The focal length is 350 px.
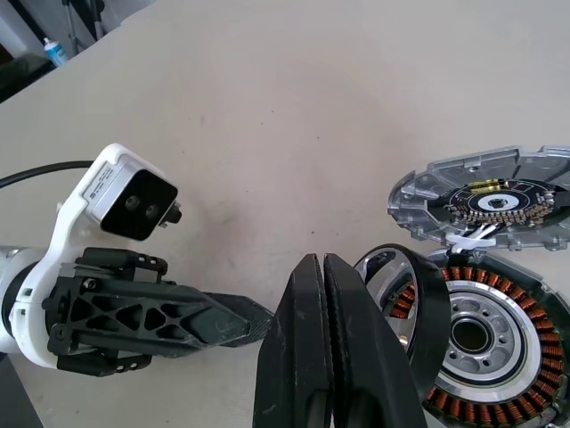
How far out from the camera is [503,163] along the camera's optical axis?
0.12 meters

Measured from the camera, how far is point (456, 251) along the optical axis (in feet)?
0.60

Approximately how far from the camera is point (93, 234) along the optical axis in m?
0.19

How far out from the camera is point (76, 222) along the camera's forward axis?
179mm

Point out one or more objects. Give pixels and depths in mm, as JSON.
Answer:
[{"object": "motor housing", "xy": [511, 356], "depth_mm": 153}]

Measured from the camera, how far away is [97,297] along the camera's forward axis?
162 mm

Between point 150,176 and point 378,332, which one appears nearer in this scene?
point 378,332

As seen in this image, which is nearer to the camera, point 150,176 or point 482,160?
point 482,160

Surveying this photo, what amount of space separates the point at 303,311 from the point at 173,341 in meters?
0.10

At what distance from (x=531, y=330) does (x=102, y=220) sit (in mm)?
213

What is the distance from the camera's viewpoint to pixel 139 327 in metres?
0.15

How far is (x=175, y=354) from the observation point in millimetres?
155

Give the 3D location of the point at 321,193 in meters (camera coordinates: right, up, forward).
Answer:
(0.031, 0.015, 0.276)

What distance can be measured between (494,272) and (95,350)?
20.4 cm

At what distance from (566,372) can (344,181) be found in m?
0.18

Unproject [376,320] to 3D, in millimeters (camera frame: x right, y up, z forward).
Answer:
(19, -22, 71)

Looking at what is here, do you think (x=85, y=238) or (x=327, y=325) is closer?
(x=327, y=325)

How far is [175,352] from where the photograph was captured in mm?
153
